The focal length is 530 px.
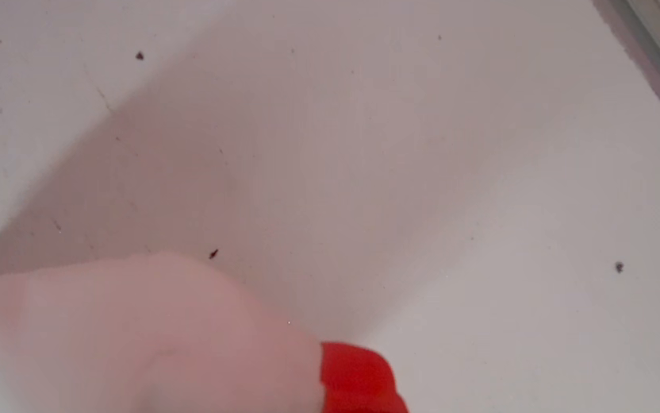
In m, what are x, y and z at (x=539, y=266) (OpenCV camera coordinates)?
(0.074, 0.020, 0.186)

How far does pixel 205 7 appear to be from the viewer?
19.9cm

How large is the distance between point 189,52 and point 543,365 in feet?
0.528

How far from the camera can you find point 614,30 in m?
0.203

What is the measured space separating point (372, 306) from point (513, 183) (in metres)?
0.065

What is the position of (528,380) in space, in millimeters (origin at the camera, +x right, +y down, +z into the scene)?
(69, 57, 179)

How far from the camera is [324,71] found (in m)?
0.196

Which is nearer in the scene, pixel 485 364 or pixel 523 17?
pixel 485 364

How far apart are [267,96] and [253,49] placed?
0.054ft

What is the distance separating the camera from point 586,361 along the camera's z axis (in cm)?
18.0

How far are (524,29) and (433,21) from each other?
34 mm

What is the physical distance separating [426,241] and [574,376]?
0.068 m

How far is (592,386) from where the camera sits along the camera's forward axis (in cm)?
17.9

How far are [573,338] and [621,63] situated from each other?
9.6 cm

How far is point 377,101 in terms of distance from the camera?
0.639ft

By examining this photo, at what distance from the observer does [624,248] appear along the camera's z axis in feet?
0.616

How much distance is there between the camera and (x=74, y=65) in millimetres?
194

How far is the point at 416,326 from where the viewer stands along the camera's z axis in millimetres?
181

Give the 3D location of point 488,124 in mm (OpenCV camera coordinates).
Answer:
(57, -26, 194)
